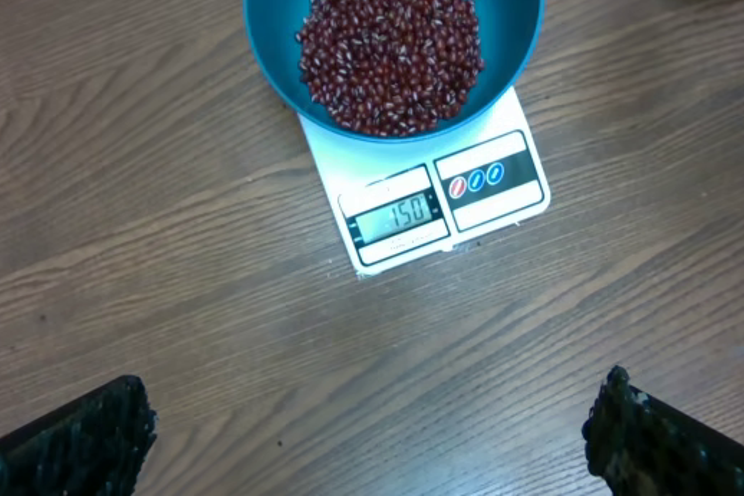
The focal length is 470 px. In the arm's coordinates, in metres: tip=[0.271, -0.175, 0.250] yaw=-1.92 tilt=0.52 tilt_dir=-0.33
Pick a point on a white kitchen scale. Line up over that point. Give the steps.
White kitchen scale: at (427, 193)
Going straight down, the gripper lands at: (381, 306)
Gap right in the image ≈ 0.033 m
Gap up in the image ≈ 0.083 m
Image right, in the arm's axes = (cos(yaw), sin(yaw)) = (cos(-1.92), sin(-1.92)) = (-0.342, -0.940)
Image up, in the arm's axes = (-sin(yaw), cos(yaw)) = (0.940, -0.342)
Move = gap right × image right + gap up × image up = 0.033 × (-0.342, -0.940) + 0.083 × (0.940, -0.342) = (0.067, -0.059) m
Goal = tip + move = (0.271, -0.175) + (0.067, -0.059) = (0.338, -0.234) m
Distance to move = √(0.067² + (-0.059)²) = 0.089 m
Lined up to begin with (within 0.02 m)? 0.089 ≥ 0.02, so no
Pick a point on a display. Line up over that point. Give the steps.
Display: at (404, 214)
Going straight down, the gripper lands at: (381, 306)
Gap right in the image ≈ 0.017 m
Gap up in the image ≈ 0.068 m
Image right, in the arm's axes = (cos(yaw), sin(yaw)) = (cos(-1.92), sin(-1.92)) = (-0.342, -0.940)
Image up, in the arm's axes = (-sin(yaw), cos(yaw)) = (0.940, -0.342)
Move = gap right × image right + gap up × image up = 0.017 × (-0.342, -0.940) + 0.068 × (0.940, -0.342) = (0.058, -0.039) m
Goal = tip + move = (0.271, -0.175) + (0.058, -0.039) = (0.329, -0.214) m
Distance to move = √(0.058² + (-0.039)²) = 0.070 m
Lined up to begin with (within 0.02 m)? 0.070 ≥ 0.02, so no
